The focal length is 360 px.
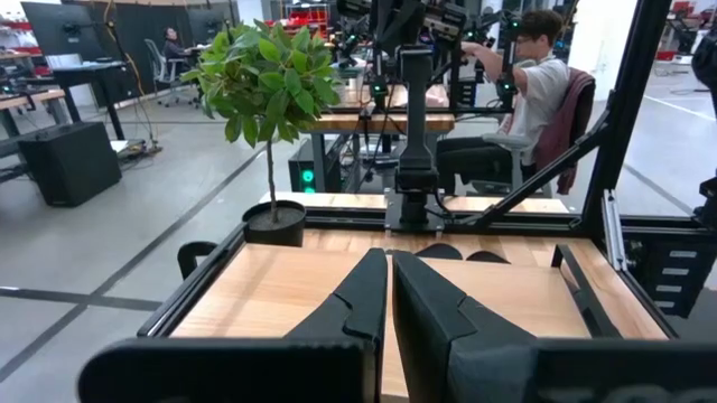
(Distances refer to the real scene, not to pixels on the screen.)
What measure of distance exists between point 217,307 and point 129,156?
423.8 cm

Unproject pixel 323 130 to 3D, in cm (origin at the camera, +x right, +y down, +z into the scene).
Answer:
(-18.6, -36.9, 180.5)

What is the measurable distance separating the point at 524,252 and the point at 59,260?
107.40 inches

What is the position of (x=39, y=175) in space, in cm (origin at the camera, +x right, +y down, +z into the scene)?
(-252.3, -23.2, 282.1)

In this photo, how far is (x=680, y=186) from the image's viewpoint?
2.849 metres

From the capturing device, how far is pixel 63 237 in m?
2.520

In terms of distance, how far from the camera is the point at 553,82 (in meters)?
1.544

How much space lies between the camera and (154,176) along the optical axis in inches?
136.45

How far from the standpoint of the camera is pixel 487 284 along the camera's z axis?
0.412 meters

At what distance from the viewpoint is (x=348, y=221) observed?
2.731ft

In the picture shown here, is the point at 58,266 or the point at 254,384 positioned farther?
the point at 58,266

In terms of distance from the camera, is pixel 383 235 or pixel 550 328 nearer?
pixel 550 328

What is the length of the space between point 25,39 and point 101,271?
9.549 ft

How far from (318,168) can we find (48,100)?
2762 mm

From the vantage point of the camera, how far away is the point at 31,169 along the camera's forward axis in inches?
110.39

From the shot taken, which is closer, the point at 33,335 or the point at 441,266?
the point at 441,266

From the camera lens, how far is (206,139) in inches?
174.73
